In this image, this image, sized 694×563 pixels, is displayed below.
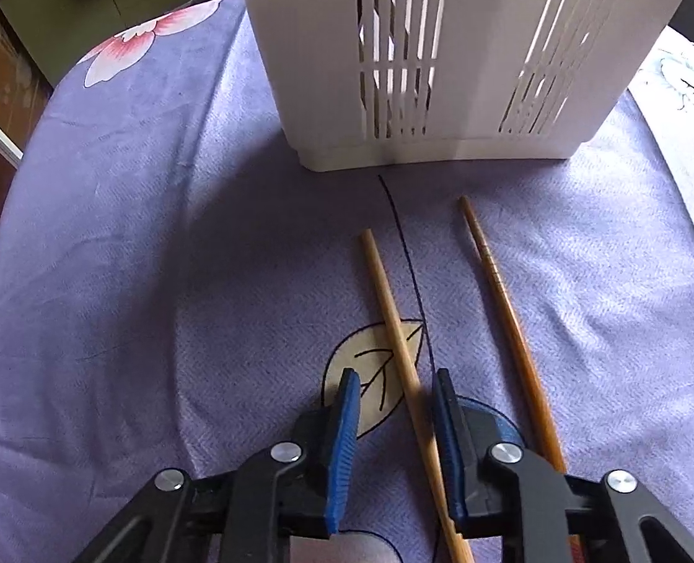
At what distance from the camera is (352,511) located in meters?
0.115

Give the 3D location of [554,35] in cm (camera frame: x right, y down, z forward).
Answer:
(6.2, -7.8, 8.7)

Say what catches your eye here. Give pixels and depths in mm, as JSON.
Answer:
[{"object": "white caddy", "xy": [458, 5], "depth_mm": 82}, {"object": "cloth", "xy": [150, 253], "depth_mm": 156}, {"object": "dark chopstick", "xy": [513, 329], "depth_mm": 128}, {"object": "pale chopstick", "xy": [393, 324], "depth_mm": 133}]

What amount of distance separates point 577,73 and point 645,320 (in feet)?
0.347

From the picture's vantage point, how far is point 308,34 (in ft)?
0.302

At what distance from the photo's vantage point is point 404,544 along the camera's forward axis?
4.29 inches

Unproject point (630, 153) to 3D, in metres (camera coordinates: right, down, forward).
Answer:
(0.151, -0.071, 0.156)

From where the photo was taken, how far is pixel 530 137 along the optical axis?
0.456ft

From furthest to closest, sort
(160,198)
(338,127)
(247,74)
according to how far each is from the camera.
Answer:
(247,74), (160,198), (338,127)

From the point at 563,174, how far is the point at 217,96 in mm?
186

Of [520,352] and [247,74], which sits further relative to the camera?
[247,74]

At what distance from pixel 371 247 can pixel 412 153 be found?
44mm

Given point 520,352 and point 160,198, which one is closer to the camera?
point 520,352

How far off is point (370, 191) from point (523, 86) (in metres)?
0.075

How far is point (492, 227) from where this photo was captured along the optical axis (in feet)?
0.483

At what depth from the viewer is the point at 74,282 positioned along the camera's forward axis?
0.157 metres

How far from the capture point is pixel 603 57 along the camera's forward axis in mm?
92

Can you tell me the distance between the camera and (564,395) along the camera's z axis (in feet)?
0.396
